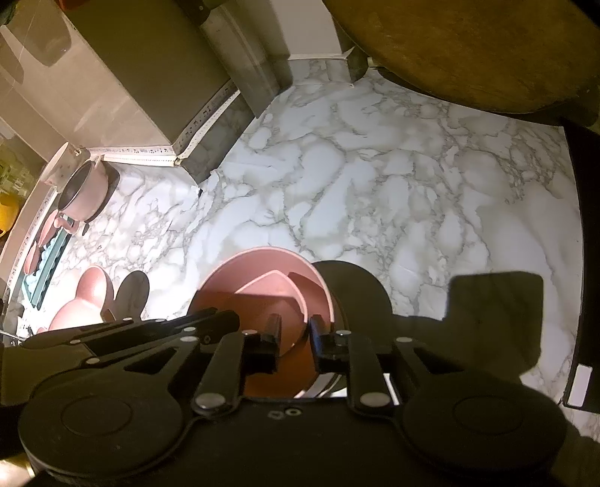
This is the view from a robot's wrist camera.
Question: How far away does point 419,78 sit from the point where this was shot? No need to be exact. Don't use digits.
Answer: Twelve inches.

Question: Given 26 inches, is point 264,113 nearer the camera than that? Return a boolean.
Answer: True

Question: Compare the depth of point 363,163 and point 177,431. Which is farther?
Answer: Point 363,163.

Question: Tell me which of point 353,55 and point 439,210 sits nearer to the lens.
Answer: Point 439,210.

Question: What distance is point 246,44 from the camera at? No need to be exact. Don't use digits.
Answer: Thirteen inches.

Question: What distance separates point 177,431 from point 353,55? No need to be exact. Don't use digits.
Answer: Nineteen inches.

